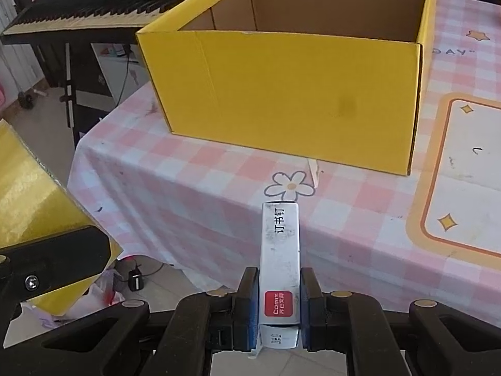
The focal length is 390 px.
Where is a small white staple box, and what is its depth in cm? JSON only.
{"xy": [280, 218], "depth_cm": 14.6}
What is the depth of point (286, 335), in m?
0.117
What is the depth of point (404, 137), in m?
0.282
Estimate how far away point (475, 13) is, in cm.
54.5
